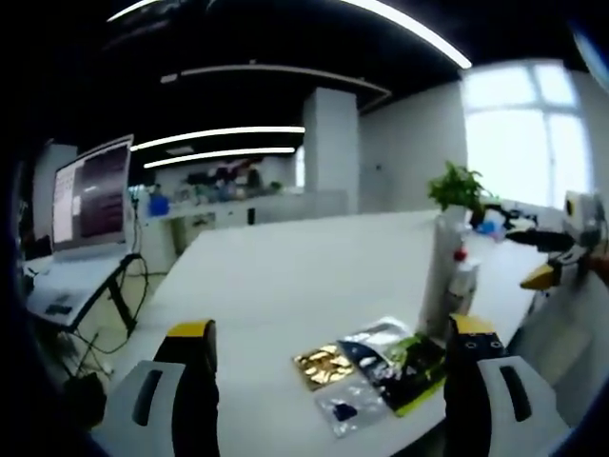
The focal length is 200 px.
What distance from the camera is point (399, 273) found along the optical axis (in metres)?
0.478

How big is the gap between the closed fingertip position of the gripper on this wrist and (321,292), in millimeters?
294

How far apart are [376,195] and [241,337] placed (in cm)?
335.7

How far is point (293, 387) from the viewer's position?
0.187 metres

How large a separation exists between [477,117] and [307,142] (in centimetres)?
244.4

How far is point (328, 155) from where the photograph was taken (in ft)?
8.927

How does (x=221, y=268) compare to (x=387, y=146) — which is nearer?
(x=221, y=268)

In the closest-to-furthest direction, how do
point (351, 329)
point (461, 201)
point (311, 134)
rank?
point (351, 329)
point (461, 201)
point (311, 134)

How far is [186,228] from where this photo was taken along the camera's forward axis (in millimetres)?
2754

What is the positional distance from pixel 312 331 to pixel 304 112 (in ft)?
10.943

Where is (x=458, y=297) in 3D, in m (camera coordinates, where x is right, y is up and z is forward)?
(0.176, -0.083, 0.216)

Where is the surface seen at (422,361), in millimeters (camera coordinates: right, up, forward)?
(128, -167, 206)

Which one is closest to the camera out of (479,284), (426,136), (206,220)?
(479,284)

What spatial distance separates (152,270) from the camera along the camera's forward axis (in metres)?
1.891

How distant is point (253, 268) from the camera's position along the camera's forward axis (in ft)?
1.745

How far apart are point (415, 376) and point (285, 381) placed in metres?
0.158

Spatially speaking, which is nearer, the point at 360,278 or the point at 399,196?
the point at 360,278

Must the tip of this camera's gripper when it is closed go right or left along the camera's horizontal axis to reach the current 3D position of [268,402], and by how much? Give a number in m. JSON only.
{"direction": "left", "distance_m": 0.060}

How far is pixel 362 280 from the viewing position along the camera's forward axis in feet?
1.503

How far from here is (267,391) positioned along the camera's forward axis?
0.176m

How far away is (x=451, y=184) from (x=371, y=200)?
2575 mm

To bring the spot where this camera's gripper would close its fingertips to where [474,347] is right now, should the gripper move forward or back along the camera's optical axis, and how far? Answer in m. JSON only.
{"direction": "back", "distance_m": 0.063}

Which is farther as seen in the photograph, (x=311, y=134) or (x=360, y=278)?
(x=311, y=134)

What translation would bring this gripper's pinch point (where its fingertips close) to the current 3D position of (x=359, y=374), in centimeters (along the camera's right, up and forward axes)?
(4.5, -12.2, 7.9)

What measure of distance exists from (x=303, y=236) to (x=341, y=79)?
97.16 inches

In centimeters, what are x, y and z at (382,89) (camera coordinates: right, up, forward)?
(86.4, 217.4, 239.3)

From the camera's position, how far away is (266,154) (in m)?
4.873
